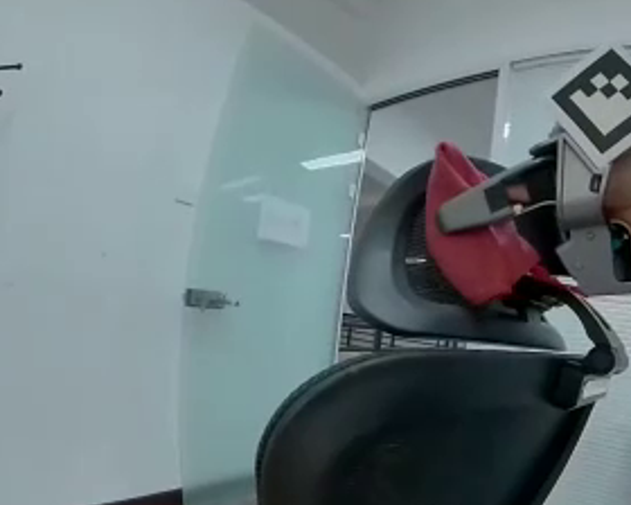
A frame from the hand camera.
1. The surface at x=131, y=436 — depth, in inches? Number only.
52.2
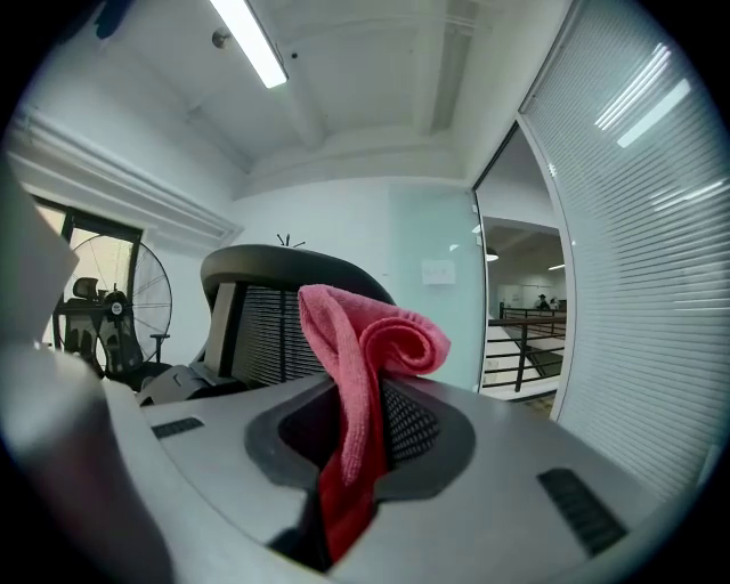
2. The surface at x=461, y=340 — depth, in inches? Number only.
54.9
